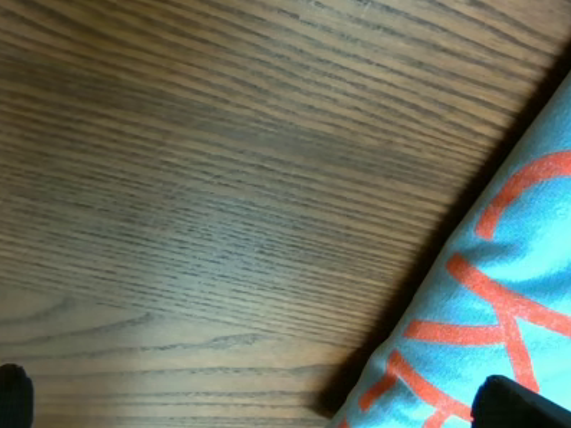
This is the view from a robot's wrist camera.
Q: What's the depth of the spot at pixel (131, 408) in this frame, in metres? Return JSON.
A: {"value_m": 0.213}
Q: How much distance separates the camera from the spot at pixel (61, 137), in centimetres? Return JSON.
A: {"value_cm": 15.4}
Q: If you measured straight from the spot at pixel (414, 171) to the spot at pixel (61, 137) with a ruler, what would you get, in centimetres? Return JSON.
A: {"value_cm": 12.5}
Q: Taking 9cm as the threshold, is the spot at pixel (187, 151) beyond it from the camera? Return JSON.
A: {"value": true}
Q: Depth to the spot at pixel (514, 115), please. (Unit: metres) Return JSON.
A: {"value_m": 0.168}
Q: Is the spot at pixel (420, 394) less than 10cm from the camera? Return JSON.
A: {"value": false}
